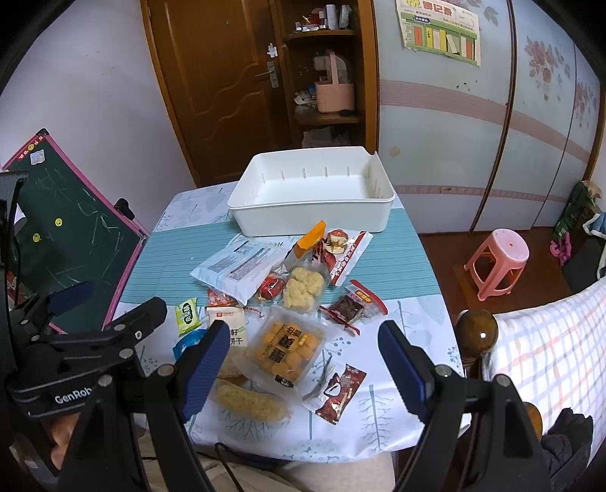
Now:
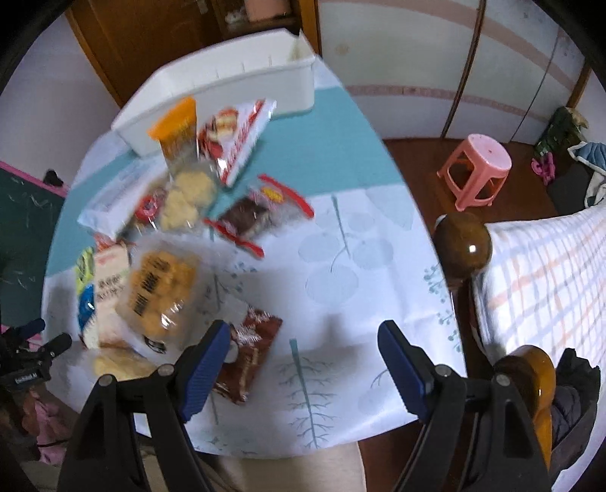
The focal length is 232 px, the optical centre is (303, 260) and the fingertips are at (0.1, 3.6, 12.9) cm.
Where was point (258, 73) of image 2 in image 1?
[354, 201]
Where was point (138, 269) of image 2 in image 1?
[269, 330]
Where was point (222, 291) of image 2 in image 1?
[327, 353]
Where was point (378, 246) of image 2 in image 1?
[423, 334]
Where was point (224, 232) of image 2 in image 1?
[336, 317]
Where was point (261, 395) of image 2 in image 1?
[347, 418]
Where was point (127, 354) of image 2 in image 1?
[241, 385]
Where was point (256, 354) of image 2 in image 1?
[350, 391]
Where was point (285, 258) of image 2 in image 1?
[369, 337]
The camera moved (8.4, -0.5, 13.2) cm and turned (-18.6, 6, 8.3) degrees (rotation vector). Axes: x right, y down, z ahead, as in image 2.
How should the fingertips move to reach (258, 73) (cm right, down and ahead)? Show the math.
Match in image 1: (354, 201)
Lens distortion: too large to triangulate
Depth ≈ 20.1 cm
Right of the camera ≈ -5.3 cm
Down from the camera ≈ -21.8 cm
Offset = (right, down, depth) - fingertips = (-5.3, -21.8, 20.1) - (0.1, 3.6, 12.9) = (-5.4, -25.4, 7.2) cm
Is that point where the fingertips would close? no
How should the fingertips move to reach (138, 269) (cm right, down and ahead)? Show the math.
Match in image 1: (269, 330)
Lens distortion: too large to triangulate
Depth ≈ 17.1 cm
Right of the camera ≈ -15.0 cm
Down from the camera ≈ 0.8 cm
Offset = (right, down, depth) - fingertips = (-15.0, 0.8, 17.1) - (0.1, 3.6, 12.9) = (-15.1, -2.8, 4.2) cm
Is that point where the fingertips would close? no
